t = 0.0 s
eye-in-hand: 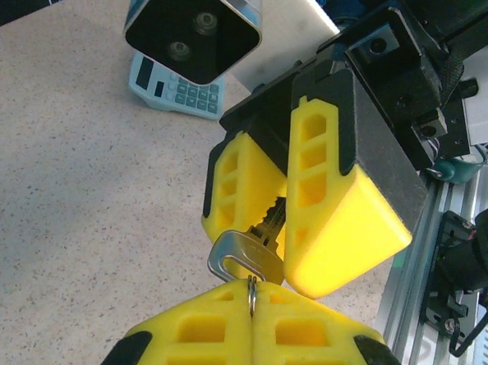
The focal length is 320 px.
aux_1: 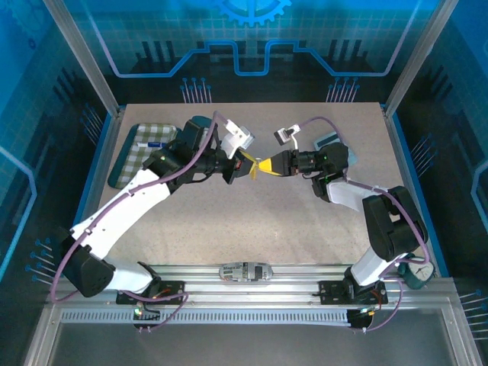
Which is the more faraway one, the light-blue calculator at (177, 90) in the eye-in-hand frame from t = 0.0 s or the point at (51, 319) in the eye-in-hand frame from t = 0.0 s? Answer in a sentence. I'd go with the light-blue calculator at (177, 90) in the eye-in-hand frame from t = 0.0 s.
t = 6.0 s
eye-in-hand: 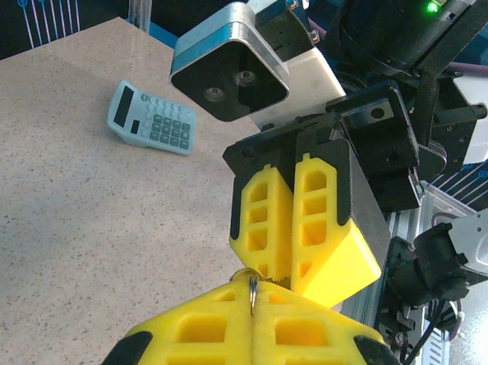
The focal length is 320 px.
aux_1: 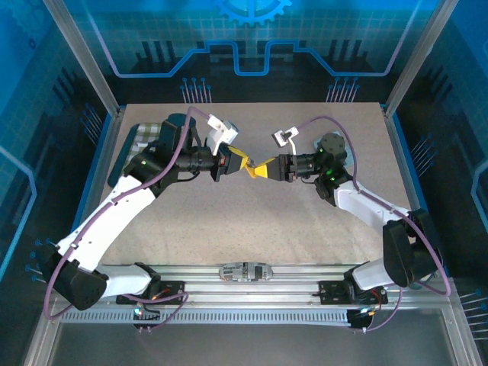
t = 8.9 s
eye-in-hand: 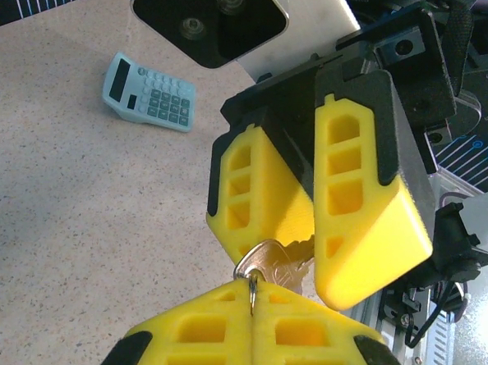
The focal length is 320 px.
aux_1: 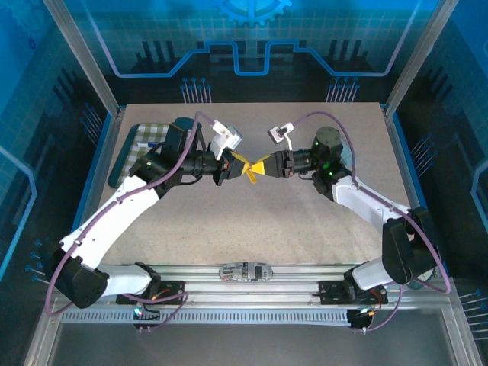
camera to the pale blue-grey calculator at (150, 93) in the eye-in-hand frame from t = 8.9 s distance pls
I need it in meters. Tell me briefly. 0.528m from the camera.
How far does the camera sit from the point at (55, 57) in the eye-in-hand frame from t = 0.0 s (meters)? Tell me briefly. Approximately 0.500m.
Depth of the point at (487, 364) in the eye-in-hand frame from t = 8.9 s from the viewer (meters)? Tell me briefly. 0.463m or so.
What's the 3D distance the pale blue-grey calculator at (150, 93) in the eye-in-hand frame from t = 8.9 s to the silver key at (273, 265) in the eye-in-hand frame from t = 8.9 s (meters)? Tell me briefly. approx 0.484m
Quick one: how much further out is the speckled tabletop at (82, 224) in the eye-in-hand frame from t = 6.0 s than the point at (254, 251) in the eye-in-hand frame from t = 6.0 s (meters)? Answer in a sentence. It's 0.292m farther away.
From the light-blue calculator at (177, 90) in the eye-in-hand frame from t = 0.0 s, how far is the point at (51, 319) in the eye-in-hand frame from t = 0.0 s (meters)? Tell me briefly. About 0.343m, straight-line.
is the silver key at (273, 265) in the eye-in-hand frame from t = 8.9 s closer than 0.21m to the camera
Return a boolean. True
